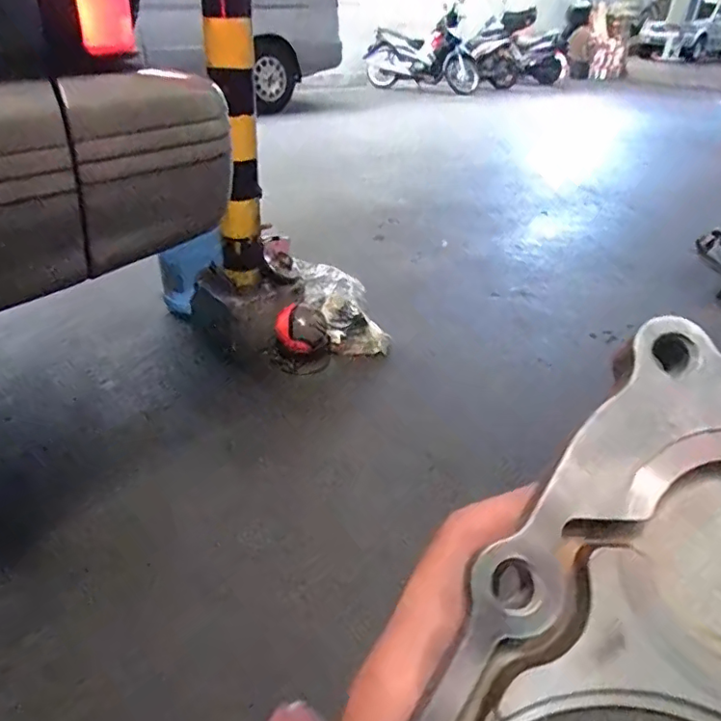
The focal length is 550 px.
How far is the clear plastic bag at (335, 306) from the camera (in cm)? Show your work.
Edge pixels: (294, 257), (386, 354)
Real size: about 40.6 cm
Size in the image = sqrt((386 - 294)^2 + (354 - 257)^2) = 134 px
Distance = focal length * real size / size in the image = 550 * 40.6 / 134 = 166.6 cm
